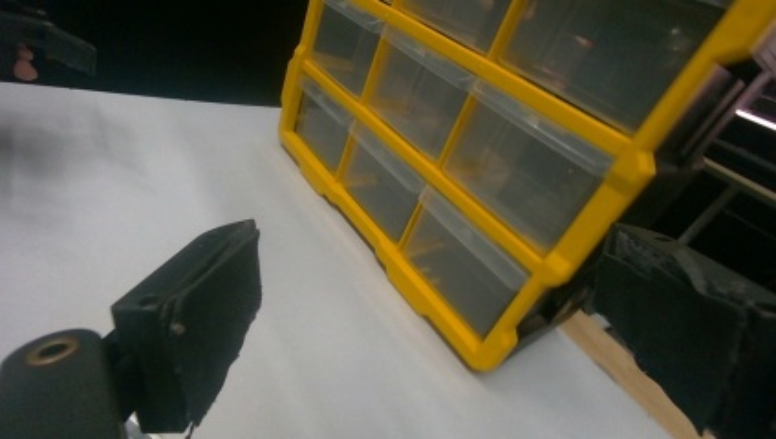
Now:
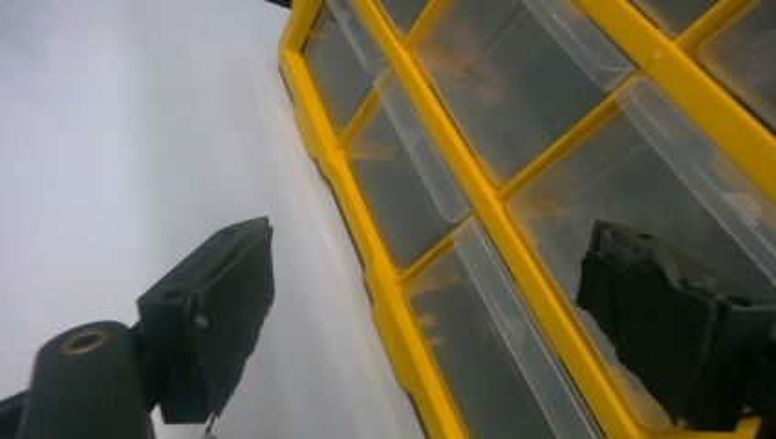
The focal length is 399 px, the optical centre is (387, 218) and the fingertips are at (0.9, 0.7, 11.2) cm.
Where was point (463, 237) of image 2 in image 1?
[426, 199]
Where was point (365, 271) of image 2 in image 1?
[375, 252]
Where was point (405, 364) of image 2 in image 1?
[418, 299]
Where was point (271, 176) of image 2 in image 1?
[297, 210]
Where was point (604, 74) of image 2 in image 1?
[462, 82]
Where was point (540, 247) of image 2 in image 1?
[471, 189]
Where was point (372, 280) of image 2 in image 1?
[381, 254]
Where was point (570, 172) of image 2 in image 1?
[475, 145]
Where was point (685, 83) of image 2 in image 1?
[496, 75]
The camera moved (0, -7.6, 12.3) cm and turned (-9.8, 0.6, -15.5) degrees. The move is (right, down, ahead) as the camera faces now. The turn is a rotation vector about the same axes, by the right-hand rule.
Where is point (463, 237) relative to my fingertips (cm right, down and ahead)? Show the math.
Match in image 1: (426, 199)
Lens distortion: small
Corrected for the turn = (426, 199) rotated by (9.8, -0.6, 15.5) degrees = (436, 141)
Shift in y = 141 − 237 = -96 px
Pixels from centre = 141 − 218 = -77 px
Depth = (focal length × move down − pixels from centre × move ahead) ÷ shift = (399 × (-7.6) − (-77) × 12.3) ÷ (-96) = (-3032.4 − (-947.1)) ÷ (-96) = -2085.3 ÷ (-96) = 21.7 cm
Right of the camera = (x − centre x) × depth ÷ focal length = (463 − 387) × 21.7 ÷ 399 = 4.1 cm
Down from the camera = (y − centre y) × depth ÷ focal length = (237 − 218) × 21.7 ÷ 399 = 1.0 cm
From the fingertips = (right, down, depth) − fingertips = (4.1, 1.0, 21.7) − (0.9, 0.7, 11.2) = (3.2, 0.3, 10.5) cm
If I closed now, would that point be between the fingertips? no
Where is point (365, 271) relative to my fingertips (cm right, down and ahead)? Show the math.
Match in image 1: (375, 252)
Lens distortion: small
Corrected for the turn = (375, 252) rotated by (9.8, -0.6, 15.5) degrees = (371, 179)
Shift in y = 179 − 271 = -92 px
Pixels from centre = 179 − 218 = -39 px
Depth = (focal length × move down − pixels from centre × move ahead) ÷ shift = (399 × (-7.6) − (-39) × 12.3) ÷ (-92) = (-3032.4 − (-479.7)) ÷ (-92) = -2552.7 ÷ (-92) = 27.7 cm
Right of the camera = (x − centre x) × depth ÷ focal length = (365 − 387) × 27.7 ÷ 399 = -1.5 cm
Down from the camera = (y − centre y) × depth ÷ focal length = (271 − 218) × 27.7 ÷ 399 = 3.7 cm
From the fingertips = (right, down, depth) − fingertips = (-1.5, 3.7, 27.7) − (0.9, 0.7, 11.2) = (-2.4, 3.0, 16.5) cm
If I closed now, would that point be between the fingertips? no
